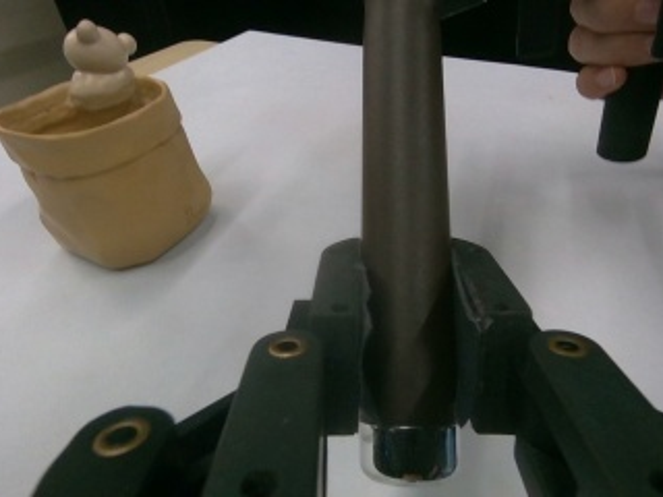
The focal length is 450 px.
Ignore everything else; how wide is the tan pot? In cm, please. 7.3 centimetres
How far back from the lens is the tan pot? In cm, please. 20.2 centimetres
